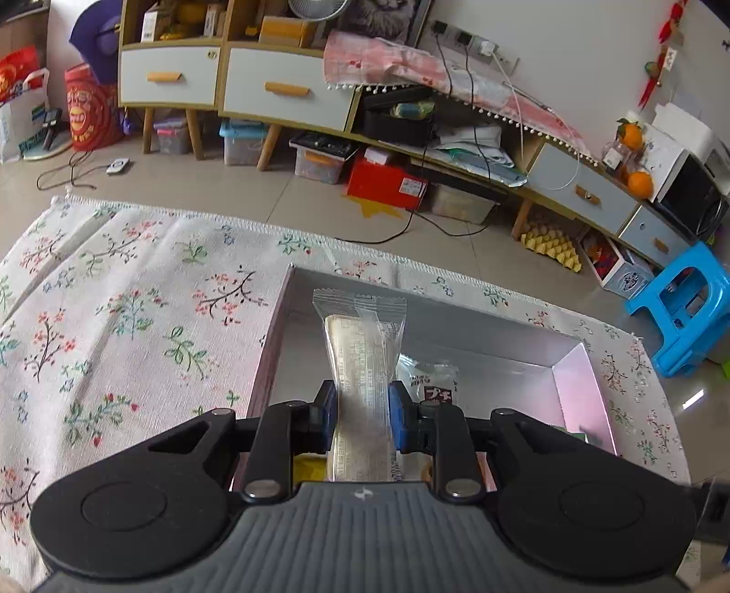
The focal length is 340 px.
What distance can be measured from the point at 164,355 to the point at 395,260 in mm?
176

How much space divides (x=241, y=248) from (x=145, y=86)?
78.3cm

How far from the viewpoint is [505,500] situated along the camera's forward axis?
53 millimetres

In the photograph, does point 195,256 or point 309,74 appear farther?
point 309,74

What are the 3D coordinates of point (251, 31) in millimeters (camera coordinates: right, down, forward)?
(-259, -648, 561)

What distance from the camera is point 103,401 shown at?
0.131m

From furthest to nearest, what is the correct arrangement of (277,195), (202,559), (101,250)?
1. (277,195)
2. (101,250)
3. (202,559)

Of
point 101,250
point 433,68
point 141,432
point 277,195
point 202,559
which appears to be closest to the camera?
point 202,559

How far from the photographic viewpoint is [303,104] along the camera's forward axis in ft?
2.143

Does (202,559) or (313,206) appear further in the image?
(313,206)

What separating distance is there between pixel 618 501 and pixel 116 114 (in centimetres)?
120.3

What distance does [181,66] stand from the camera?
0.561 meters

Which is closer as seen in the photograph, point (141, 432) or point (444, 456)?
point (444, 456)

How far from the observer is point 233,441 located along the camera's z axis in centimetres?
8.6

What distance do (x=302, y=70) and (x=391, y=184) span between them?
0.353m

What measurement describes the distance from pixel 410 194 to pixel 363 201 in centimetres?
12.2

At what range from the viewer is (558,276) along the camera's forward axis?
2.923ft

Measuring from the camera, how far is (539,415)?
0.202 m

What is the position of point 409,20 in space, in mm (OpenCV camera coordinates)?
(121, -745, 633)

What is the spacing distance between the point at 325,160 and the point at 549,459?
829mm

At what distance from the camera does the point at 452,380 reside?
172mm

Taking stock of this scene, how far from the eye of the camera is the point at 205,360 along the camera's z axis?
0.165 metres

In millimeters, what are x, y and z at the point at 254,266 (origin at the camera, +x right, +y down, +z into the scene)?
(-72, -28, 216)
